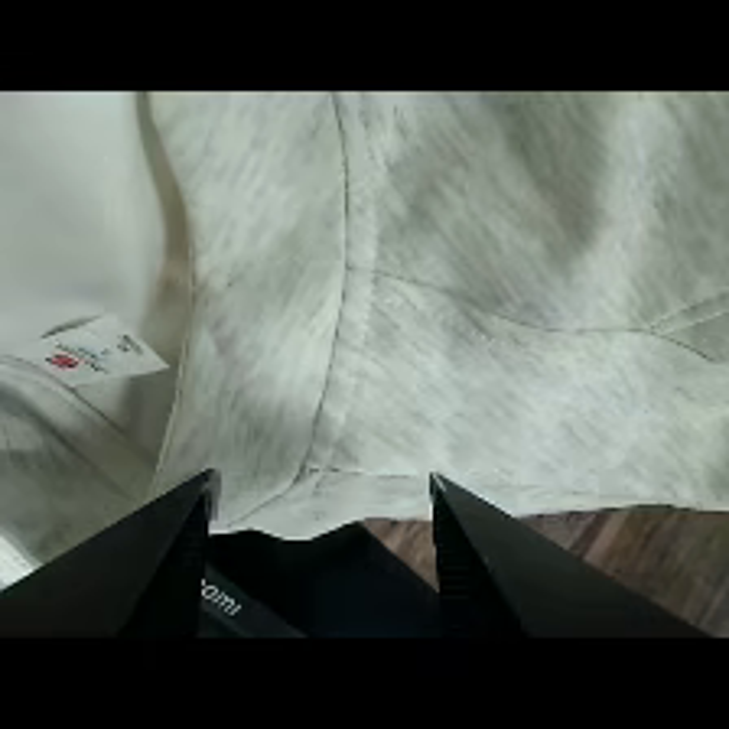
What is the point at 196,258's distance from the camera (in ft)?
0.501

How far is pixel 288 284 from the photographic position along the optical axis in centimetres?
15.9

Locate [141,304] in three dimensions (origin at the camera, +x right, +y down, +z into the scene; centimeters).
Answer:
(-3.9, -2.2, 16.6)

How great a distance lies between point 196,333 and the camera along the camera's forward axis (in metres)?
0.158

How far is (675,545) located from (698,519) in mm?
12

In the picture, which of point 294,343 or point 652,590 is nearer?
point 294,343

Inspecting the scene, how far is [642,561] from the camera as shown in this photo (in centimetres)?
25.2

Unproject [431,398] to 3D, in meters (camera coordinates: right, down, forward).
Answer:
(0.028, -0.001, 0.182)

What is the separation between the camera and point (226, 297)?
157 mm

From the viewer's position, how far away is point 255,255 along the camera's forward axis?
0.156 meters

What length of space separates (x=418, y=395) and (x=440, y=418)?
10 millimetres

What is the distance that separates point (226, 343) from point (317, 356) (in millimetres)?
20

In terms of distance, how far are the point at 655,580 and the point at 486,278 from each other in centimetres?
14.2

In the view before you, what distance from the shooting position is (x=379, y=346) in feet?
0.563

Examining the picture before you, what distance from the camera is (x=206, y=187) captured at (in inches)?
5.72

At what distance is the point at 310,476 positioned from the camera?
18.3 cm

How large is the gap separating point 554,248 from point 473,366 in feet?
0.115

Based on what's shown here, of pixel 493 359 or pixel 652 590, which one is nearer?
pixel 493 359

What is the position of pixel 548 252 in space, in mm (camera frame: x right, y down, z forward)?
(57, -37, 183)

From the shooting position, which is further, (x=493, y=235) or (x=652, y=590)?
(x=652, y=590)

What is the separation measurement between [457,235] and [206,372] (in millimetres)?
67
